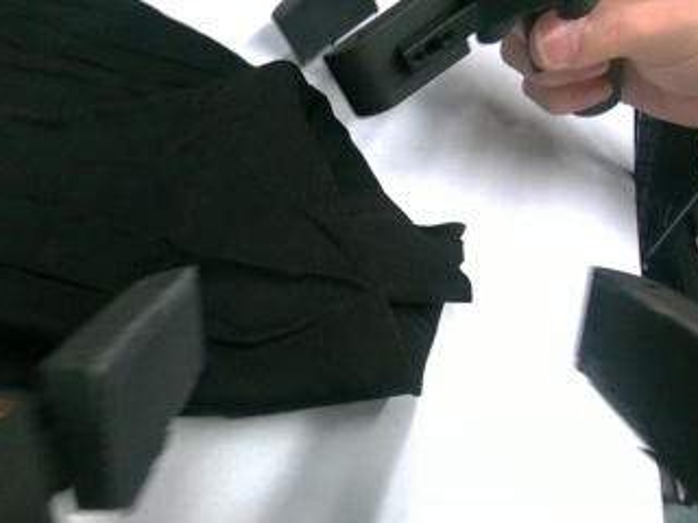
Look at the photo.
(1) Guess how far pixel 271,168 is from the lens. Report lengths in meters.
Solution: 0.155 meters.
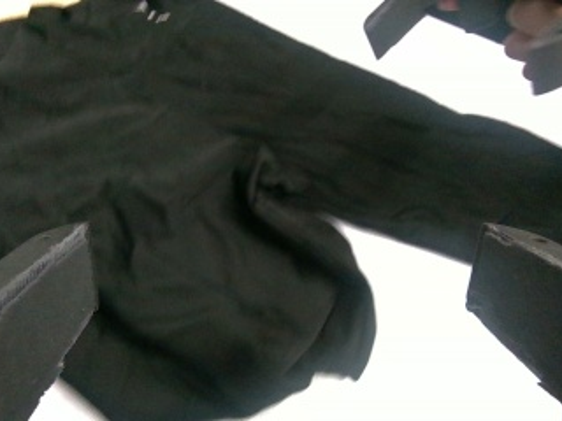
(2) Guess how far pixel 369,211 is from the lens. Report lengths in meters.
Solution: 0.274 meters.
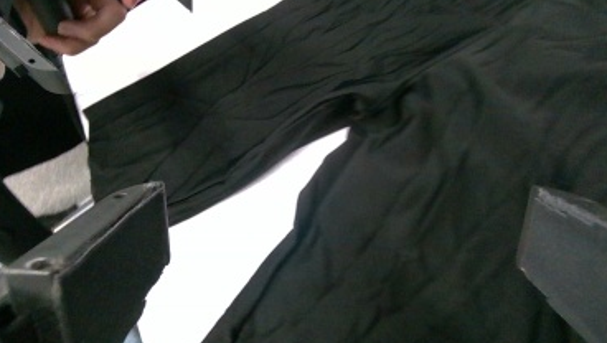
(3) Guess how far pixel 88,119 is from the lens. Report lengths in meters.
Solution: 0.343 meters.
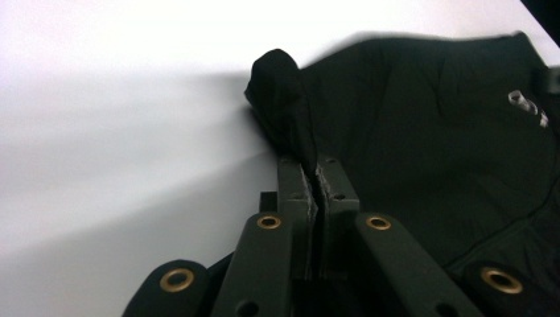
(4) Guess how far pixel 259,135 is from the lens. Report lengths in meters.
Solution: 0.158 meters.
